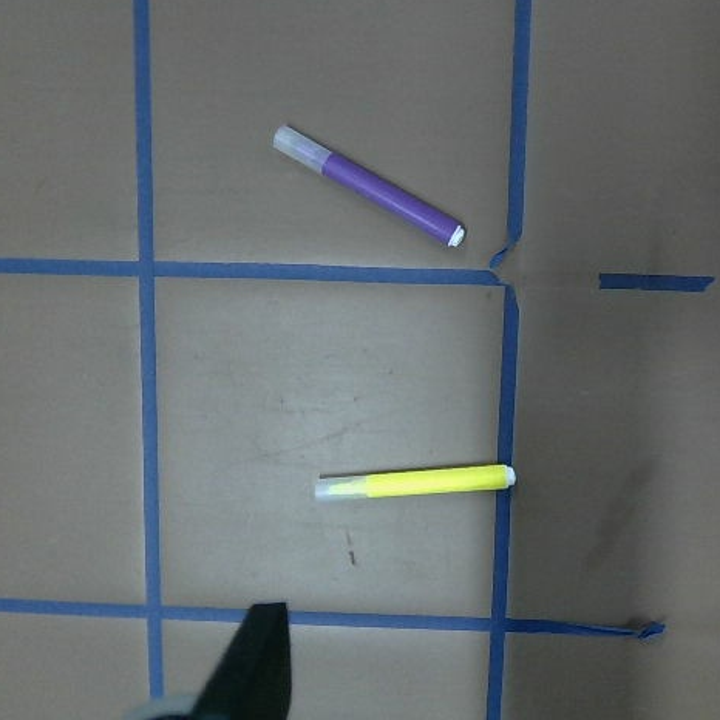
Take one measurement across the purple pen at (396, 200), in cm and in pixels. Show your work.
Actual span ≈ 13.6 cm
Edge pixels: (275, 133), (463, 238)
Span in pixels = sqrt((463 - 275)^2 + (238 - 133)^2) = 215 px
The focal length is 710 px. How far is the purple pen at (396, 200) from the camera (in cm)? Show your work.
Depth = focal length * actual span / span in pixels = 710 * 13.6 / 215 = 44.9 cm
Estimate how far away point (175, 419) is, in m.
0.481
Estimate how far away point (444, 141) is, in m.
0.455
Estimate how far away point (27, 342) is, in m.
0.477
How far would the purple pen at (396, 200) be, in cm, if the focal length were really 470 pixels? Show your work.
Depth = focal length * actual span / span in pixels = 470 * 13.6 / 215 = 29.7 cm
